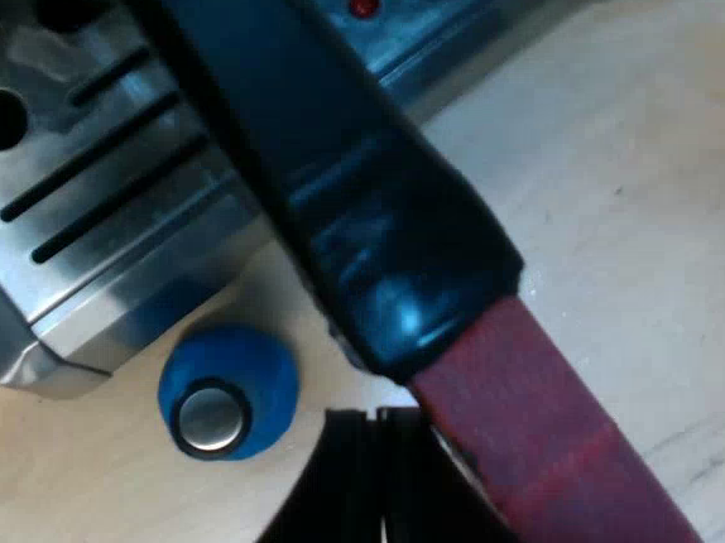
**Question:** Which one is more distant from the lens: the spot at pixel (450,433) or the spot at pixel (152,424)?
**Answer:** The spot at pixel (152,424)

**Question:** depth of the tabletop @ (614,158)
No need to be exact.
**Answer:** Roughly 315 mm

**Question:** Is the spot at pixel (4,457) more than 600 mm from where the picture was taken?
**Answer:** No

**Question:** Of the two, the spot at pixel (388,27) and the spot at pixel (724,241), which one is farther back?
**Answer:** The spot at pixel (724,241)

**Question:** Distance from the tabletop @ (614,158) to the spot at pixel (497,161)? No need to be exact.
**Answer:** Roughly 49 mm

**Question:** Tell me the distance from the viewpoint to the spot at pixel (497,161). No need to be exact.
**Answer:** Roughly 308 mm

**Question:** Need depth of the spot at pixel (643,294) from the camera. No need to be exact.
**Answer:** Roughly 314 mm

